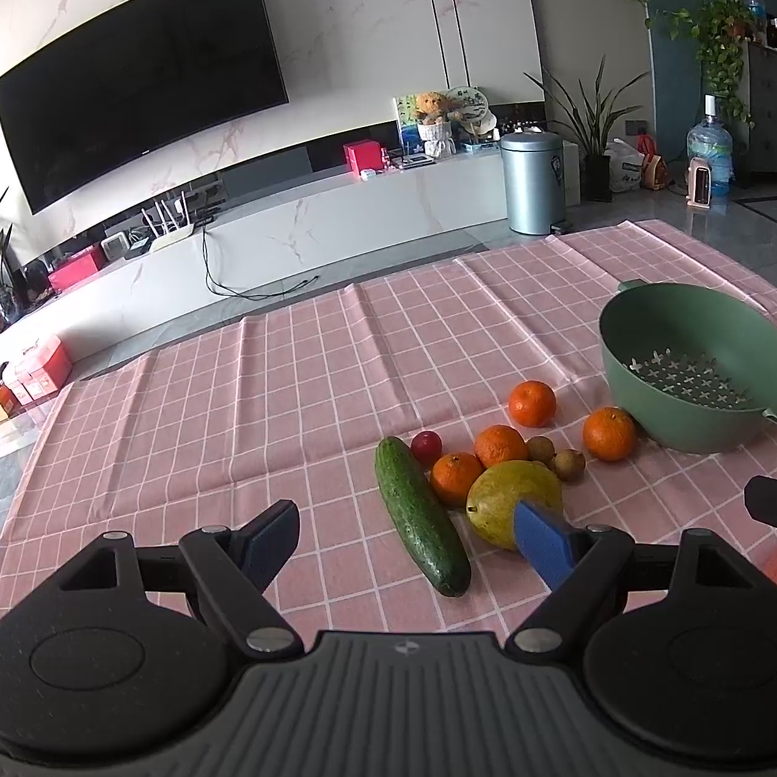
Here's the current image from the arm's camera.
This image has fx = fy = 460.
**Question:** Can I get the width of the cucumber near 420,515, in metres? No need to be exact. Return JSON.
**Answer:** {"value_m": 0.04}

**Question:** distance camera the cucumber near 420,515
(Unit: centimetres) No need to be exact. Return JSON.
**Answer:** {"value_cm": 31}

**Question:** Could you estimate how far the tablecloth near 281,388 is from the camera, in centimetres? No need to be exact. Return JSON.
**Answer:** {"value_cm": 52}

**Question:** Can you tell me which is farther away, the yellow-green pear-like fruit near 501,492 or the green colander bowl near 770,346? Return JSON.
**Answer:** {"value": "green colander bowl"}

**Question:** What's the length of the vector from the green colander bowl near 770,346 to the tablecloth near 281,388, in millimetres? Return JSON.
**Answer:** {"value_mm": 531}

